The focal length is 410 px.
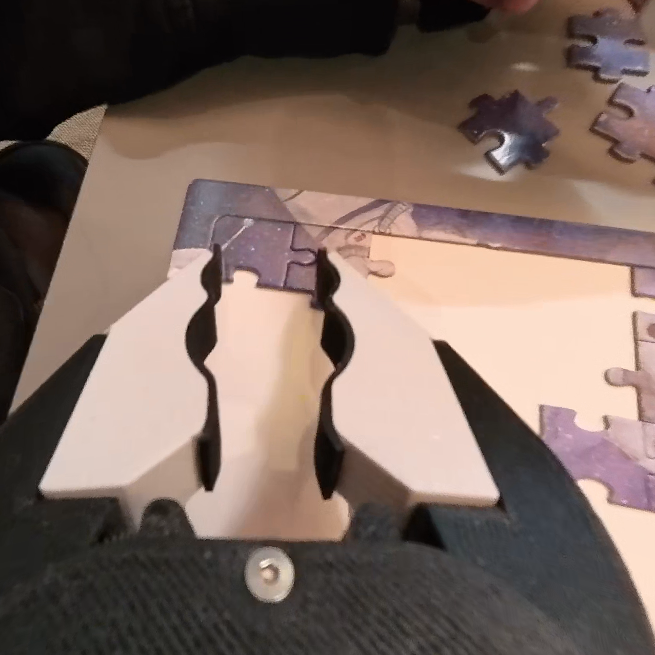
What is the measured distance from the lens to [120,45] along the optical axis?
0.468ft

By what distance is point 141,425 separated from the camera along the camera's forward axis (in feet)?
0.230

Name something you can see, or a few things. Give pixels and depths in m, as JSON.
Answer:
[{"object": "board", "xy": [525, 275], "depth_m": 0.165}]

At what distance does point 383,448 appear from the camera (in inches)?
2.88

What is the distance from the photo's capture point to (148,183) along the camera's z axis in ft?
0.531

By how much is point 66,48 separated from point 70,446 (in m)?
0.166

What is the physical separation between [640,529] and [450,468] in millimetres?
117

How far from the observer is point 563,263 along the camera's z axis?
16.7 cm

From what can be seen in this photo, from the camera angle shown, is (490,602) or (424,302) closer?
(490,602)

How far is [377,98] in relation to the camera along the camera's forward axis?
0.175 meters

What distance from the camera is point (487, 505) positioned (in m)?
0.068

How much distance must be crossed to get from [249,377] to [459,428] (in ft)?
0.291

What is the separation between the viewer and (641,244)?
170mm

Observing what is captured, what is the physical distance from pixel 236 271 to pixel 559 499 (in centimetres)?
12.2

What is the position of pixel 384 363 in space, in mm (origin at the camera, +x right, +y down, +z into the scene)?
(11, 7, 89)

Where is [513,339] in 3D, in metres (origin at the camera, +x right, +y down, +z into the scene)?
(0.065, 0.003, 0.160)
